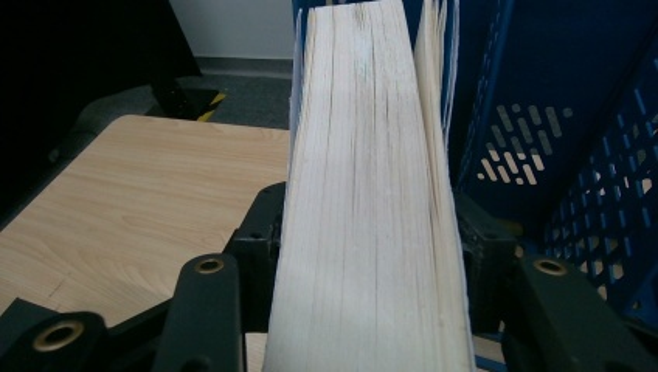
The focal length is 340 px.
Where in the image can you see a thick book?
(365, 155)

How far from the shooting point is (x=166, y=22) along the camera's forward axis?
1.332m

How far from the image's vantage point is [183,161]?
467 mm

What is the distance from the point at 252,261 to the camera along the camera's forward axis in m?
0.074

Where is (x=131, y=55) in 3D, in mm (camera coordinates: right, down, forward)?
(-833, -554, 1416)

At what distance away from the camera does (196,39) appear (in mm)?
1634

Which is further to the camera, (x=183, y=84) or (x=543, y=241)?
(x=183, y=84)

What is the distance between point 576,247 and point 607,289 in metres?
0.052

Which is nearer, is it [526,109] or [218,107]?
[526,109]

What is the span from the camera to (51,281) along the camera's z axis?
0.373 metres

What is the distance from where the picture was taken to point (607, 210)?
199mm

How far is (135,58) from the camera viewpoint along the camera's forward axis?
141.5cm

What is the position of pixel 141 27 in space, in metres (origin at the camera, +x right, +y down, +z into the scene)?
(-0.721, -0.616, 1.298)

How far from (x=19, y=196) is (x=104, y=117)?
47.8 centimetres

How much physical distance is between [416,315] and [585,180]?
0.773 ft

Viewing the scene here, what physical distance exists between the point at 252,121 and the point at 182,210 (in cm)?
109.5

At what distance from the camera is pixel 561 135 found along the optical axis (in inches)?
9.72

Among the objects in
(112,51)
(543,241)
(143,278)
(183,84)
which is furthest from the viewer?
(183,84)
